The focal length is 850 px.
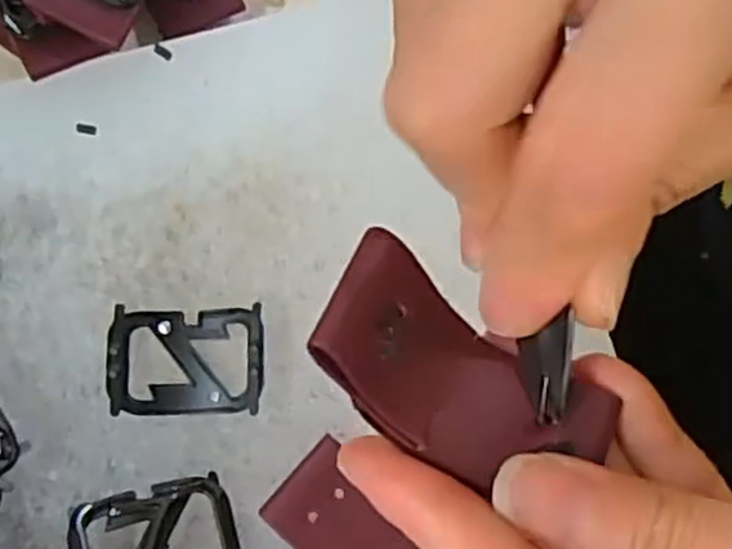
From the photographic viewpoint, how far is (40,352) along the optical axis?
22.3 cm

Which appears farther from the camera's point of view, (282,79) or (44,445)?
(282,79)

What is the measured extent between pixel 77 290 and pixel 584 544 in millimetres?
153

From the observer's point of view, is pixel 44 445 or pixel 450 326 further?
pixel 44 445

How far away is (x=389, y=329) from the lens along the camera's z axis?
14.6cm

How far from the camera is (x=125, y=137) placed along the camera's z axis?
0.787ft

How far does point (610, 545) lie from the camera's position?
13.3 cm

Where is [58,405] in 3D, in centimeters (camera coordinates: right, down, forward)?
(-8.1, 3.4, 21.9)

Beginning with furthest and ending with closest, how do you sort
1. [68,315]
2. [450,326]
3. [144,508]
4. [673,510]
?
[68,315] → [144,508] → [450,326] → [673,510]

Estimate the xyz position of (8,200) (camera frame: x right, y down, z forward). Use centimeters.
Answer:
(-9.9, -2.0, 23.6)

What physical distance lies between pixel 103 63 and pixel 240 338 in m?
0.091

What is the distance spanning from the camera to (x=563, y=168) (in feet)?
0.401

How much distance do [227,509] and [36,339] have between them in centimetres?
6.9

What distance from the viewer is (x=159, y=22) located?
0.864 ft

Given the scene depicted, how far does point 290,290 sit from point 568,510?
0.112 meters

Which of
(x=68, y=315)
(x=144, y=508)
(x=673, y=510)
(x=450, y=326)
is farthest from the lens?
(x=68, y=315)

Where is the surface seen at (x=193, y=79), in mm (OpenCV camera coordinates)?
(-49, -55, 244)

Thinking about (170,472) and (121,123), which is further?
(121,123)

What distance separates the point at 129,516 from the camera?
0.200m

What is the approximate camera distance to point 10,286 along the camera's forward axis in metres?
0.228

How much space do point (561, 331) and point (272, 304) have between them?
0.096 meters

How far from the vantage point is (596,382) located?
15.9cm
